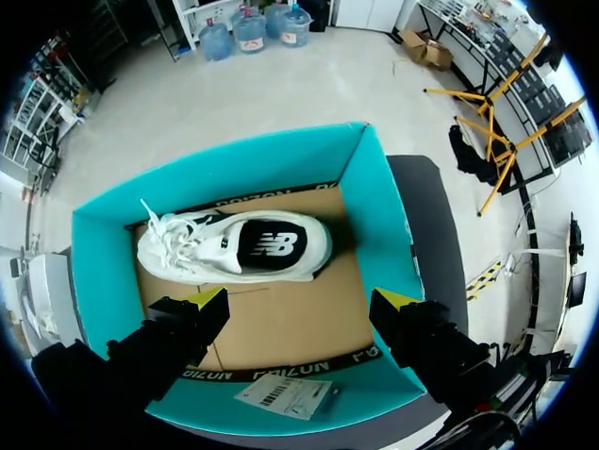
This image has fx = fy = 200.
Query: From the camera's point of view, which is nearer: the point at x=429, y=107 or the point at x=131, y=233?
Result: I'd say the point at x=131, y=233.
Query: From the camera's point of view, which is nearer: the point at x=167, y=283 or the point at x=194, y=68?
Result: I'd say the point at x=167, y=283.
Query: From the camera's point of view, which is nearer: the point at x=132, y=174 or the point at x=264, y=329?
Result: I'd say the point at x=264, y=329.
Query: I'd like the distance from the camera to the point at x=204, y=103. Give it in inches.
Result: About 48.4 inches from the camera.
